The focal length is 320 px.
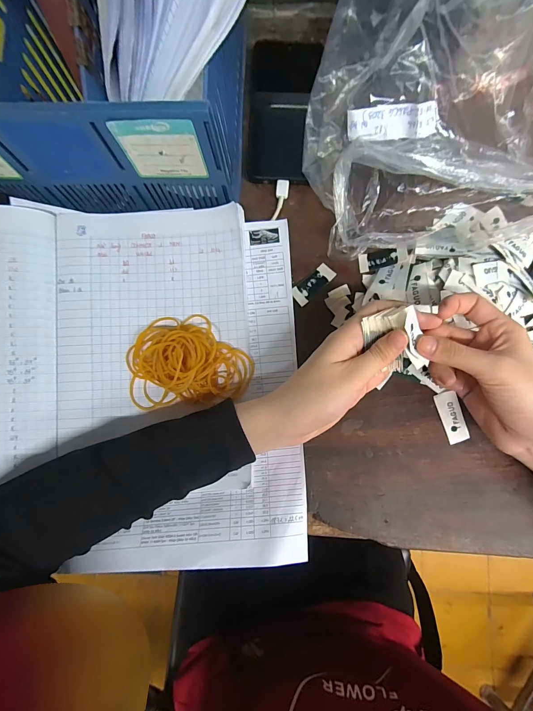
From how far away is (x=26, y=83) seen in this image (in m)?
0.276

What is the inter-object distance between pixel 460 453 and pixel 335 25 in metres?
0.393

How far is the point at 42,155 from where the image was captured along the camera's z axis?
27.1cm

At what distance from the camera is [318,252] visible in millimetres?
336

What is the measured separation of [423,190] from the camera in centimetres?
31.3

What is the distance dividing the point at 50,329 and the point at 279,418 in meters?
0.220

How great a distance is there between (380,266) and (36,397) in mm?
334

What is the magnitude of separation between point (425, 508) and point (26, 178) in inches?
17.49

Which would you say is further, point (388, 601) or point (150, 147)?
point (388, 601)

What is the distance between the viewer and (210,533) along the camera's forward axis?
0.255 metres

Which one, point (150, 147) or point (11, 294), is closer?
point (150, 147)

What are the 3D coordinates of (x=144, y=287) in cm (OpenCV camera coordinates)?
(-10.9, -5.9, 30.5)

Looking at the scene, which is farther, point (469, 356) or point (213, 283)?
point (213, 283)

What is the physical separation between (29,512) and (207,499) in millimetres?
123

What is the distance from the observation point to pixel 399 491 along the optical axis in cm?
28.3

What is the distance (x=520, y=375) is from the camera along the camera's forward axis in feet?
0.703

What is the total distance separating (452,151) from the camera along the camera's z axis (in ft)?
0.930

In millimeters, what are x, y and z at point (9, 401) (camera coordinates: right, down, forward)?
(-214, 40, 282)

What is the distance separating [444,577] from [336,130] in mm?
1113

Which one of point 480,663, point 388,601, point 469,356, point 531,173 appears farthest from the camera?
point 480,663

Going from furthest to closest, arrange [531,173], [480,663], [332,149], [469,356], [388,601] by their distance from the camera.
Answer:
[480,663] > [388,601] > [332,149] > [531,173] > [469,356]

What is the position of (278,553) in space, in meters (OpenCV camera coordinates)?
(0.010, 0.154, 0.240)

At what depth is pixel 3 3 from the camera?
0.258 m
